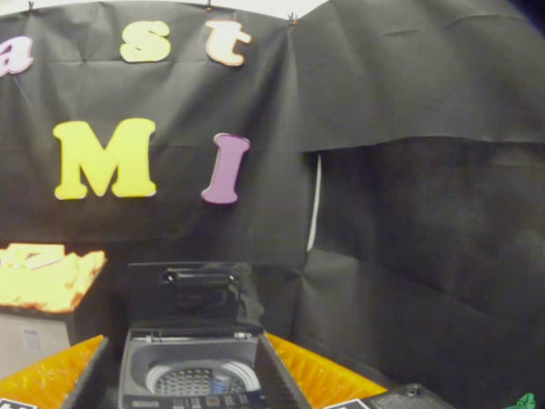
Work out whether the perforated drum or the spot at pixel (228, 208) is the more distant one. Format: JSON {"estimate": "spot at pixel (228, 208)"}
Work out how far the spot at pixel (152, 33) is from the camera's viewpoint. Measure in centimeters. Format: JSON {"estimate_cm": 91.9}
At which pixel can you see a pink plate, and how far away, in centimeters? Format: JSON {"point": null, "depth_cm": null}
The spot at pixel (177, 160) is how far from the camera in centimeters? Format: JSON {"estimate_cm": 101.0}
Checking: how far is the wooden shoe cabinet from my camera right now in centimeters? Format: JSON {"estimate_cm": null}
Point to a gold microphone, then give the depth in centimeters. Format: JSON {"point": null, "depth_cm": null}
